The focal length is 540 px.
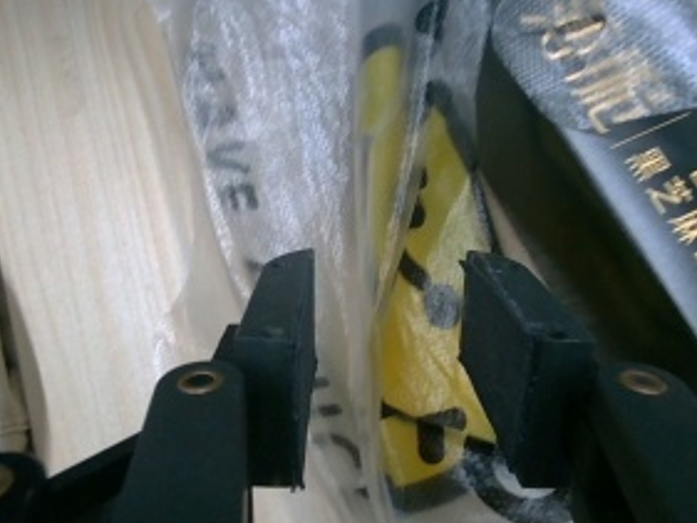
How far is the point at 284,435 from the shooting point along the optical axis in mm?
77

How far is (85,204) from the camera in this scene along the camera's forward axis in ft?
0.587

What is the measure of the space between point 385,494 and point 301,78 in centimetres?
13.0

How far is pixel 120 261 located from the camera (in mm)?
172

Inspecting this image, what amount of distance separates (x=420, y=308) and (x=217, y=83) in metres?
0.113

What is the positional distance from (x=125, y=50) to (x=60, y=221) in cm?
6.9

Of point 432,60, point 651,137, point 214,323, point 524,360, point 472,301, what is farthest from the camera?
point 214,323

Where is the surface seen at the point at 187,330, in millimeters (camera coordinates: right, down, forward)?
(-49, 21, 164)

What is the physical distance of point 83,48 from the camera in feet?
0.651

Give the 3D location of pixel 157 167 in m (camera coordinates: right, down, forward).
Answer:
(-0.065, -0.032, 0.181)

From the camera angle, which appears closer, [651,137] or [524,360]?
[524,360]

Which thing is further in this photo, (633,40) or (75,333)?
(75,333)

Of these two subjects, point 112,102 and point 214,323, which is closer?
point 214,323

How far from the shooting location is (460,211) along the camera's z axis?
137 mm

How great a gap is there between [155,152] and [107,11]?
0.218 feet

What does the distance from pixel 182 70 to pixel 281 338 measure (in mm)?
148

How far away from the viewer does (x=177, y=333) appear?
0.540 feet

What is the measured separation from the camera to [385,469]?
13.0 cm

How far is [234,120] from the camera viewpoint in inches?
7.06

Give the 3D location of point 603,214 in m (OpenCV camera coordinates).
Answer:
(0.055, -0.010, 0.117)

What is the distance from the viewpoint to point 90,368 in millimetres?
163

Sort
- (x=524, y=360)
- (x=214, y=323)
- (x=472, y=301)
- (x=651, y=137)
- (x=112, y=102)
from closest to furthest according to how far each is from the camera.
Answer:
(x=524, y=360)
(x=472, y=301)
(x=651, y=137)
(x=214, y=323)
(x=112, y=102)
